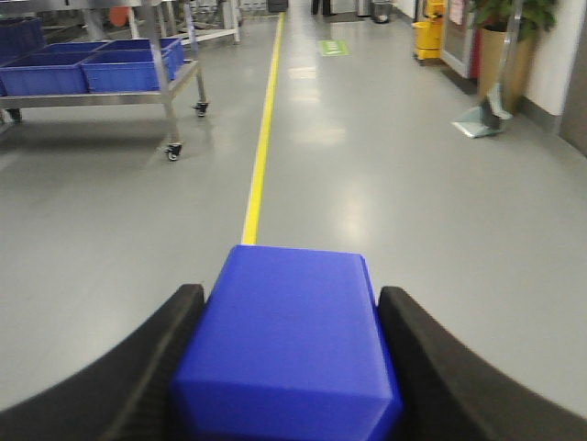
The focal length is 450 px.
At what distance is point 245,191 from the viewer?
7.374ft

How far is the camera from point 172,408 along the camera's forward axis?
0.280 feet

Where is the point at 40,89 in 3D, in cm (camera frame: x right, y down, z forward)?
(-137.6, -62.9, 249.8)

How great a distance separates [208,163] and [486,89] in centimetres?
183.7

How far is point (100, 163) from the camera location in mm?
2615

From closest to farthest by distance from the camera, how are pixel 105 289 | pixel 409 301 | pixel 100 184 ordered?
pixel 409 301 < pixel 105 289 < pixel 100 184

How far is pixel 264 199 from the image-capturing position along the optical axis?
217.0 centimetres

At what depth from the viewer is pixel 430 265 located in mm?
1695

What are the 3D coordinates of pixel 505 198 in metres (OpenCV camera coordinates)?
(0.968, -0.027, 2.076)

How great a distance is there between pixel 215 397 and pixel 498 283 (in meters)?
1.70

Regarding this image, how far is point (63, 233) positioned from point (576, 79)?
2.64m

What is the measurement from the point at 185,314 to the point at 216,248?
1.78 metres

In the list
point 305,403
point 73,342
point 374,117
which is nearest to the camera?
point 305,403

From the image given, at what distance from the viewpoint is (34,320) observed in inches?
60.92

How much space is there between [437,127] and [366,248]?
1.38 m

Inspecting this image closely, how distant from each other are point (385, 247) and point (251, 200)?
69.9 cm

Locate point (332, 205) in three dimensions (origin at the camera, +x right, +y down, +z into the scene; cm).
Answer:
(18.3, 0.2, 209.9)

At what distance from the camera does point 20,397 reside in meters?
1.28

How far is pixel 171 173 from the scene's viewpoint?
8.085 feet

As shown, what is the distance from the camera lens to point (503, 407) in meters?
0.07

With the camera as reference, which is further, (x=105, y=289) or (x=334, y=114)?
(x=334, y=114)

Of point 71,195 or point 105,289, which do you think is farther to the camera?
point 71,195

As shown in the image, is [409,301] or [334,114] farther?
[334,114]
